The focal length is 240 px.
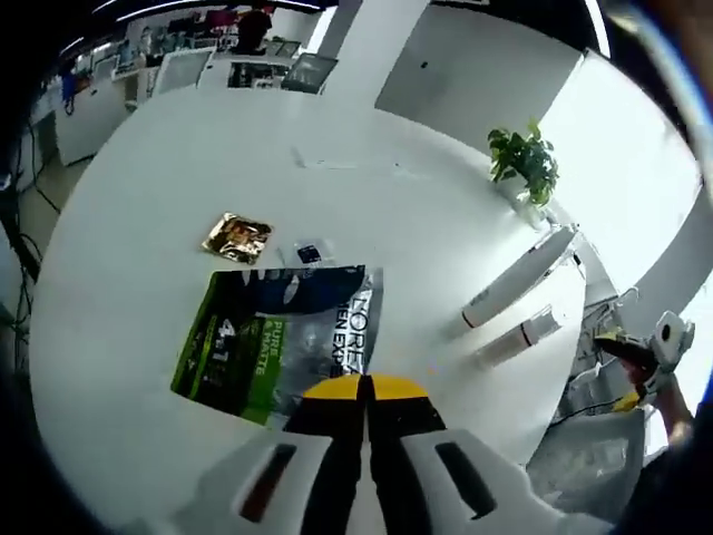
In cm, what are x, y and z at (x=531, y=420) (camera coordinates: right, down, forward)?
(25.5, 22.8, 22.2)

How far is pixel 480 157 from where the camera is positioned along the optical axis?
119.7 cm

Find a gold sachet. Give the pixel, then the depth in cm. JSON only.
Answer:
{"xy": [237, 235], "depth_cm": 23.2}

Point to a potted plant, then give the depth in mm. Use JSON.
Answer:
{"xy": [523, 161], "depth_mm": 695}

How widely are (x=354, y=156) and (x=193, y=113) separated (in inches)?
17.21

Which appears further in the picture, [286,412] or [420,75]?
[420,75]

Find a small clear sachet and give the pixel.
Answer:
(308, 254)

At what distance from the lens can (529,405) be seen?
0.24 meters

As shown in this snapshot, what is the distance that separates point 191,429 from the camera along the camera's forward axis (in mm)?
110

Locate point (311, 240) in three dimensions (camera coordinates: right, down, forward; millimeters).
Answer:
(-58, -32, 269)

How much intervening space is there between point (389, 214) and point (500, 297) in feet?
0.71

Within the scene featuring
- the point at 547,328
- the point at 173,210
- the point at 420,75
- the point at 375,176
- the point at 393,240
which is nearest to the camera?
the point at 547,328

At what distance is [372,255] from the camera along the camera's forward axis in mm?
292

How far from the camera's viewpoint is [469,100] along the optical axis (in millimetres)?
2026

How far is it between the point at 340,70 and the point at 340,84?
17.6 cm

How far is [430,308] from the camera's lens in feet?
0.91

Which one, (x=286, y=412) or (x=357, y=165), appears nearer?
(x=286, y=412)

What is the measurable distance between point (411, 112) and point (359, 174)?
310.5 cm

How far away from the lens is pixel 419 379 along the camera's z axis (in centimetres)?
21.3

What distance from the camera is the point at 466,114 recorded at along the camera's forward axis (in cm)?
213.3
